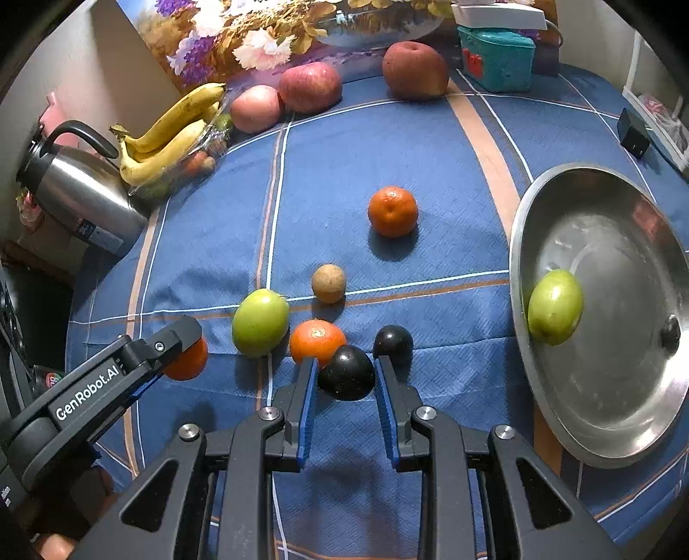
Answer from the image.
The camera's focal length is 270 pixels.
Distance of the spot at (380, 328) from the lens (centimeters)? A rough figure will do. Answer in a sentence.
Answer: The depth of the spot at (380, 328) is 18 cm.
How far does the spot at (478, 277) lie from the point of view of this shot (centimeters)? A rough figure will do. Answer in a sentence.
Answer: The camera sees the spot at (478, 277) at a depth of 17 cm.
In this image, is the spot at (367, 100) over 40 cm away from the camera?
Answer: No
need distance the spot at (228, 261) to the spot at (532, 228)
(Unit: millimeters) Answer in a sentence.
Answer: The direct distance between the spot at (228, 261) and the spot at (532, 228) works out to 259 mm.
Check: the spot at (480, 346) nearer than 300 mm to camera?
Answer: Yes
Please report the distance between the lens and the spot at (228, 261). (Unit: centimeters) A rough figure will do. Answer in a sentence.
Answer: In camera coordinates, the spot at (228, 261) has a depth of 24 cm.
